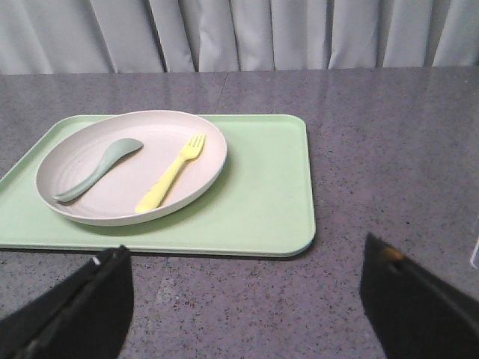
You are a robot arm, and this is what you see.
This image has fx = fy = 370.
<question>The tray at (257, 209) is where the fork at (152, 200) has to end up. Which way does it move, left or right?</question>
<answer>right</answer>
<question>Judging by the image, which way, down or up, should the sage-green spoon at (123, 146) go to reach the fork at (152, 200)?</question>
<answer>down</answer>
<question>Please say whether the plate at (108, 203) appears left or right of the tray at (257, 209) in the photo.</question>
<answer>left</answer>
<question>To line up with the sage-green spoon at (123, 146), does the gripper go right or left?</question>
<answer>left</answer>
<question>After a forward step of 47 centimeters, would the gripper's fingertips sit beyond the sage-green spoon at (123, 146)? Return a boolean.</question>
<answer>True</answer>
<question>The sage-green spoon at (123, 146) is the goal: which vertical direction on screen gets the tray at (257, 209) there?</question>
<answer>up</answer>
